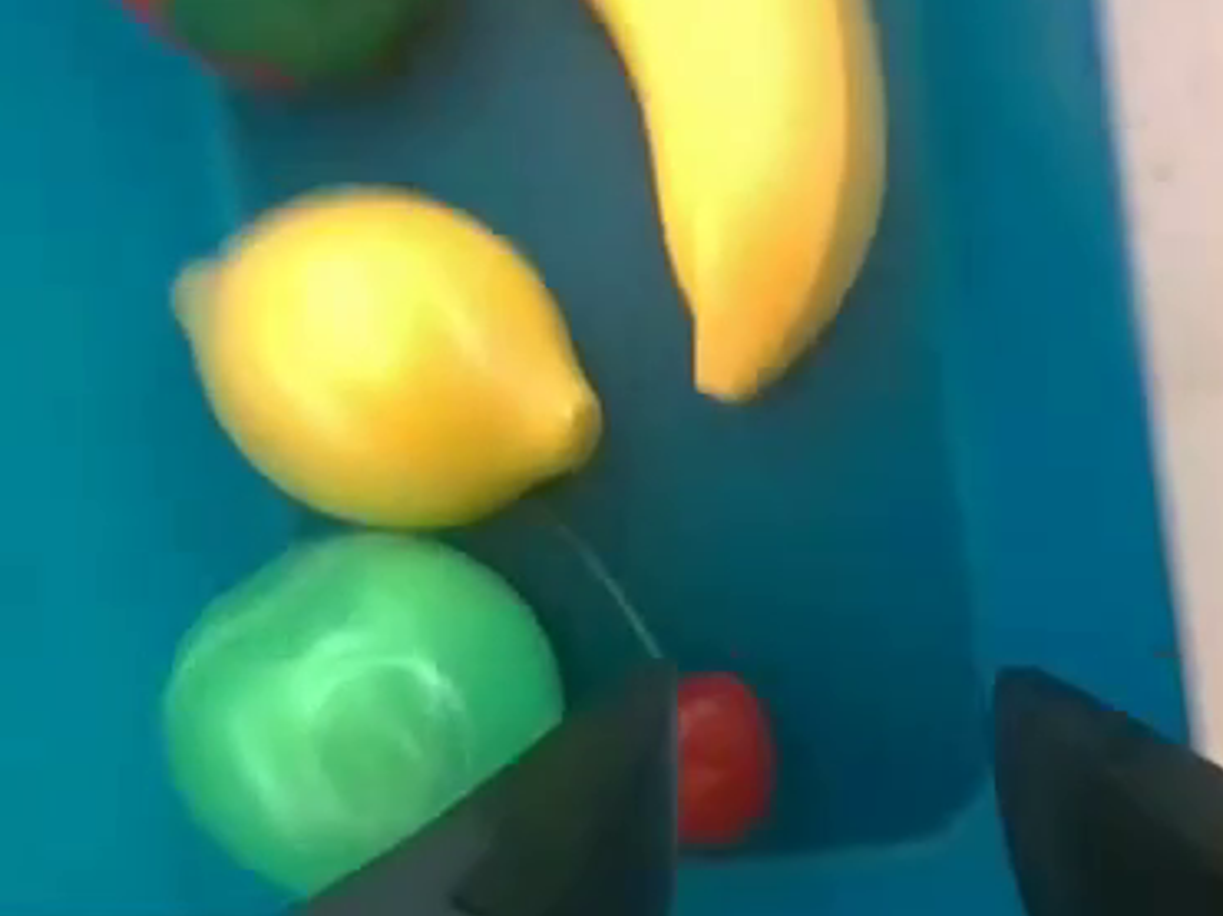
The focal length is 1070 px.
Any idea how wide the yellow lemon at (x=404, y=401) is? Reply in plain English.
In reality, the yellow lemon at (x=404, y=401) is 0.045 m wide.
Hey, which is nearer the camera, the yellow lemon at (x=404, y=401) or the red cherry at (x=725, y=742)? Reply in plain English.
Comparing the yellow lemon at (x=404, y=401) with the red cherry at (x=725, y=742), the nearer to the camera is the yellow lemon.
